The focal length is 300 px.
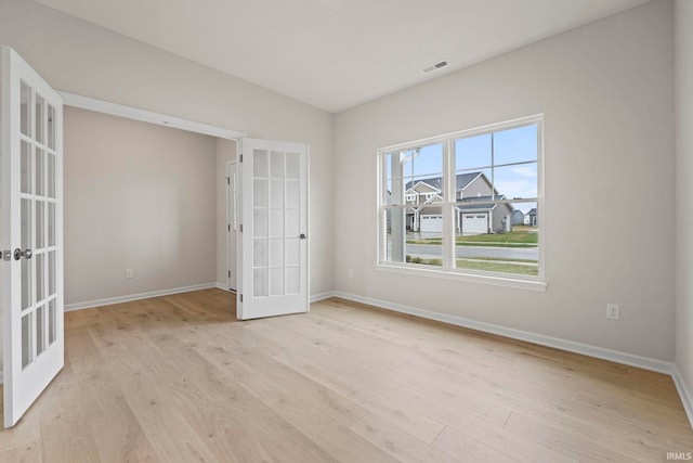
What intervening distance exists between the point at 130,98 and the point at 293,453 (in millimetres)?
3234

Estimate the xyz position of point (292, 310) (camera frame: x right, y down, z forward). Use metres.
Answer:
(-0.69, 1.01, 3.81)

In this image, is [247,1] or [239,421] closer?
[239,421]

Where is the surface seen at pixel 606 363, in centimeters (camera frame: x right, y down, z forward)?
(211, 107, 242)

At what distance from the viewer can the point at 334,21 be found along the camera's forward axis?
2.57m

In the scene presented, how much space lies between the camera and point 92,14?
8.18 ft

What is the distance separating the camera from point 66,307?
3.85 meters

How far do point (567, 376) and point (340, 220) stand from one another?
323 cm

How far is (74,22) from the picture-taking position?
8.25ft

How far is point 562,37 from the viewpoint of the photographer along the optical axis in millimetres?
2666

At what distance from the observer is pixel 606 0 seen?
2.29 metres

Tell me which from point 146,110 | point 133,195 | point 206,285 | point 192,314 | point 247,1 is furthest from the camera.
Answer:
point 206,285

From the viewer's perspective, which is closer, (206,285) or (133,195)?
(133,195)

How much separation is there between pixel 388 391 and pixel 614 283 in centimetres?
209

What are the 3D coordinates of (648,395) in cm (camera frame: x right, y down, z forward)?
(200, 108, 197)

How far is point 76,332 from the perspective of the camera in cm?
309

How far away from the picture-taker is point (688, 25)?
73.7 inches

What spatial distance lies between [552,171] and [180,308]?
4631mm

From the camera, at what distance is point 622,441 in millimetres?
1553

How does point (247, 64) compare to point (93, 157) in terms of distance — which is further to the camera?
point (93, 157)

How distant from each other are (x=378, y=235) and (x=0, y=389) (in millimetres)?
3680

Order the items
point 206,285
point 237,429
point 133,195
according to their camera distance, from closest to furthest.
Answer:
point 237,429
point 133,195
point 206,285

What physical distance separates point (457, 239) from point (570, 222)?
1.10m
